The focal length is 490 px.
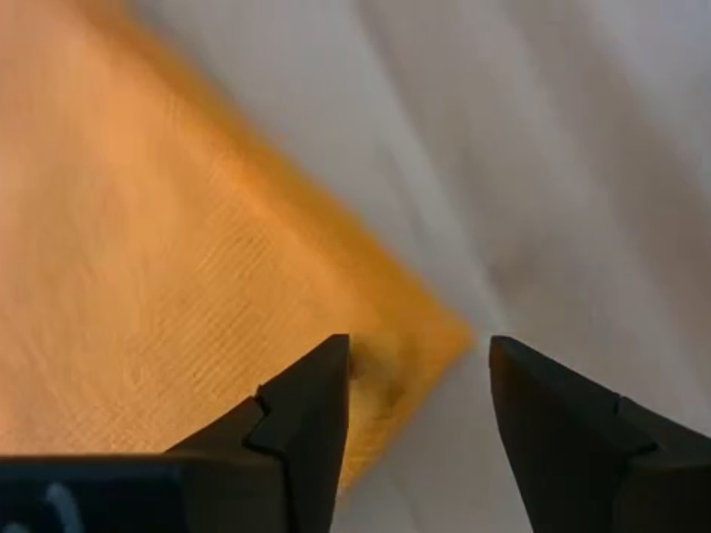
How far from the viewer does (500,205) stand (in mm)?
133

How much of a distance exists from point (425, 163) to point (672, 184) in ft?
0.25

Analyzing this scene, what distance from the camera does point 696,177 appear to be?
14.2 centimetres

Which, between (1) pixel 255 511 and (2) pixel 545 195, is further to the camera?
(2) pixel 545 195

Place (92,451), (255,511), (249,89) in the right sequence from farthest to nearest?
(249,89)
(92,451)
(255,511)

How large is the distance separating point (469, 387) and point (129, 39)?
0.13m

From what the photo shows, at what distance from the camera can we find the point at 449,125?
0.14m

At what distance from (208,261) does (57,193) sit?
40 millimetres

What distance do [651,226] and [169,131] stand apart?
137mm

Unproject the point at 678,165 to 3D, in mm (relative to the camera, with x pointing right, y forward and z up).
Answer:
(98, 142, 31)

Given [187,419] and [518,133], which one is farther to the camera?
[518,133]

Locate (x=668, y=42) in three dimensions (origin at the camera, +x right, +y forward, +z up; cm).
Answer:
(10.1, 15.1, 7.2)

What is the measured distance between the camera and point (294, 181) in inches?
5.03

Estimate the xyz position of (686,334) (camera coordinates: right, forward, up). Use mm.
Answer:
(93, 131, -19)

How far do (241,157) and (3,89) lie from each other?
6.2 centimetres

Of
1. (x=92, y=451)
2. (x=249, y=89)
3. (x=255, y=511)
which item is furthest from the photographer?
(x=249, y=89)

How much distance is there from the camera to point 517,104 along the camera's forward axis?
14.0 cm

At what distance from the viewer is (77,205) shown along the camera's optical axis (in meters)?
0.12

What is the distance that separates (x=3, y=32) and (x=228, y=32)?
0.06 m

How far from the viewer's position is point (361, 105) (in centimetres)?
13.5

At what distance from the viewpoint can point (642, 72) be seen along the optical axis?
147 millimetres

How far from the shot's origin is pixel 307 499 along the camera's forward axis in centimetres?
6.8

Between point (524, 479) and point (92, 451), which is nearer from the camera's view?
point (524, 479)
